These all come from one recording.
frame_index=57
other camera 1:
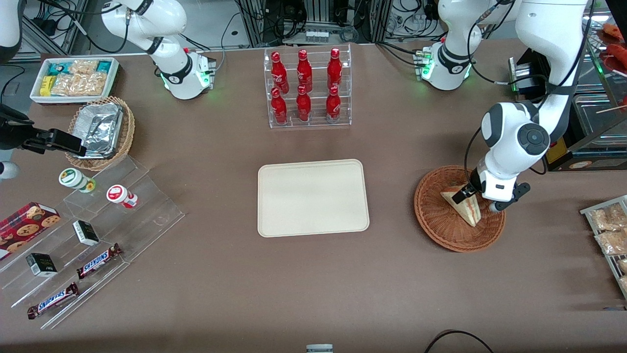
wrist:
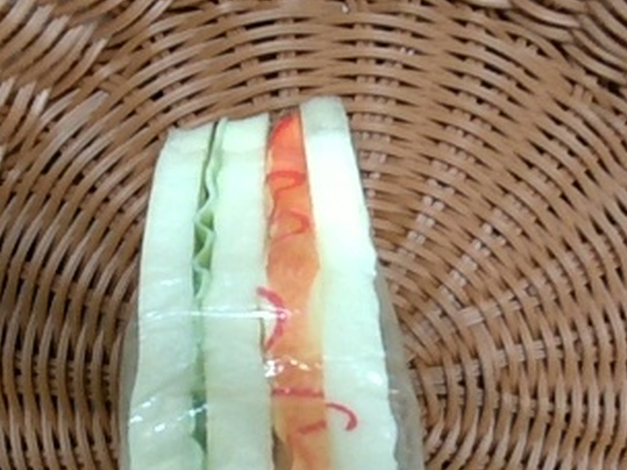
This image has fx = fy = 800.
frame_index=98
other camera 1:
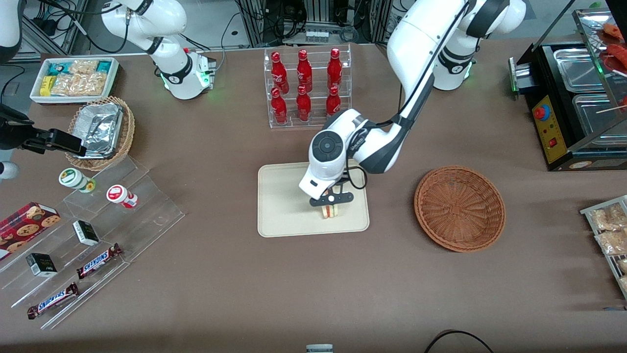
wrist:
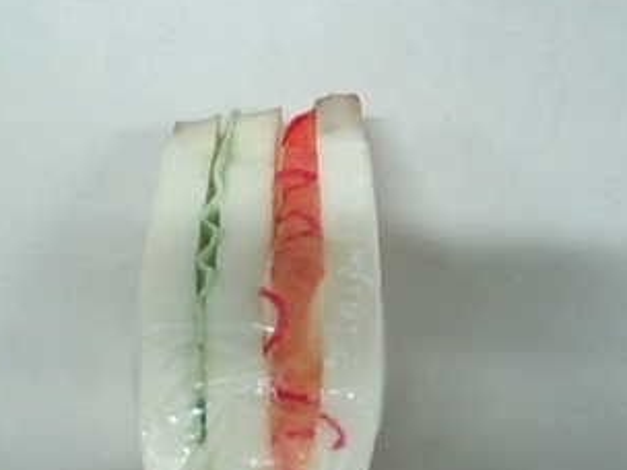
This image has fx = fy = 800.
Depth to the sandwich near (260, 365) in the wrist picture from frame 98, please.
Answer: It's roughly 138 millimetres from the lens.
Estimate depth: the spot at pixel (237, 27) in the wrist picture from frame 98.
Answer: About 215 millimetres.
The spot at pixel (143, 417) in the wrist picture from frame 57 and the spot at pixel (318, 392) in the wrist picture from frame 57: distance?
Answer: approx 33 millimetres
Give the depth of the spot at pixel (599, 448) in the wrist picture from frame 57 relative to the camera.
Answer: 225 millimetres from the camera.
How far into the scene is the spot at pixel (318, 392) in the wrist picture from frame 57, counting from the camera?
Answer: I'd estimate 146 millimetres.
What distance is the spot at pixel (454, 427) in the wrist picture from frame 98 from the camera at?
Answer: I'd estimate 231 millimetres.
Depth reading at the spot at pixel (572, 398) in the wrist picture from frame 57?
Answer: It's about 225 millimetres away.
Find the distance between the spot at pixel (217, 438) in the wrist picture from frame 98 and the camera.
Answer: That's 133 millimetres.
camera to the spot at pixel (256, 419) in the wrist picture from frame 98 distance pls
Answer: 134 millimetres.
